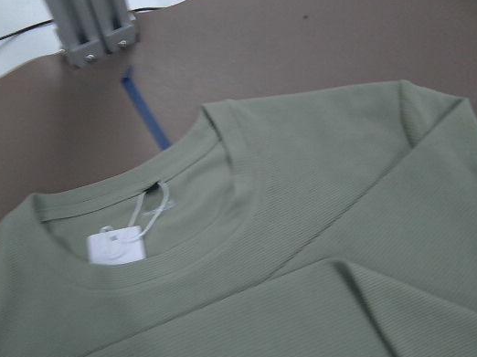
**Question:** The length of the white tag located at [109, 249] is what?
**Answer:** About 4.2 centimeters.

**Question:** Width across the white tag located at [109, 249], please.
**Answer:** About 2.8 centimeters.

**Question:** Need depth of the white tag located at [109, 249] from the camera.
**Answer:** About 32.6 centimeters.

